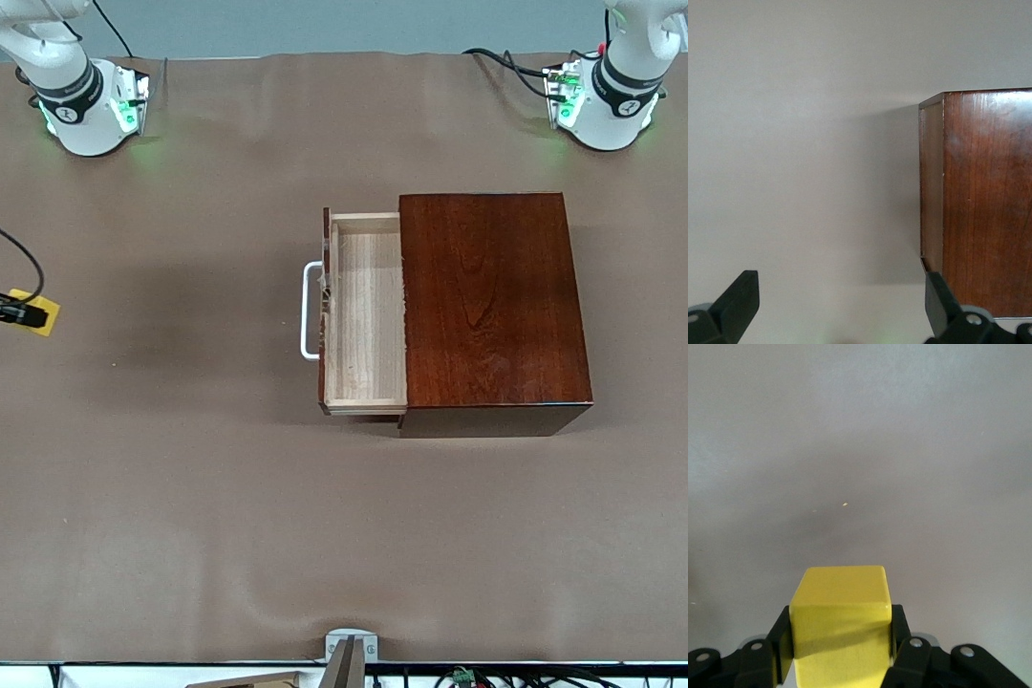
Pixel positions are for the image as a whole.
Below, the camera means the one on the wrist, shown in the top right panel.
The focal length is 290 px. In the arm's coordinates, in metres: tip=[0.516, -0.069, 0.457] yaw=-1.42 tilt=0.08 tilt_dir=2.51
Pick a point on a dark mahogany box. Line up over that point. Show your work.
Dark mahogany box: at (1011, 198)
Where the gripper would land: (866, 177)
Offset right in the image: about 0.213 m
Offset up in the image: about -0.003 m
Image right, in the arm's axes = (cos(yaw), sin(yaw)) = (cos(-1.42), sin(-1.42)) = (0.150, -0.989)
Image up, in the arm's axes = (-sin(yaw), cos(yaw)) = (0.989, 0.150)
Move = offset right * image right + offset up * image up = 0.213 * (0.150, -0.989) + (-0.003) * (0.989, 0.150) = (0.029, -0.211) m
Goal = tip + move = (0.516, -0.069) + (0.029, -0.211) = (0.545, -0.280) m
Length of the move = sqrt(0.029^2 + (-0.211)^2) = 0.213 m
Lined up before the move (within 0.02 m)? 0.213 >= 0.02, so no
